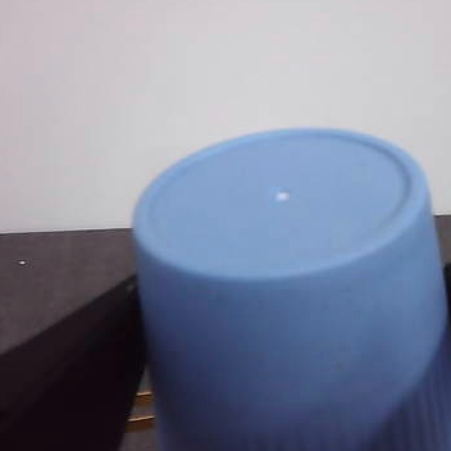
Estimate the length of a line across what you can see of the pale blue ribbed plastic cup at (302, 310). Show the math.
True span ≈ 5.6 cm
Edges: (146, 332), (443, 292)
Apparent span = √((443 - 146)² + (332 - 292)²) = 300 px
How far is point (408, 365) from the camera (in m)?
0.102
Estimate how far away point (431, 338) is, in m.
0.108
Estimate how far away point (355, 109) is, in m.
0.680
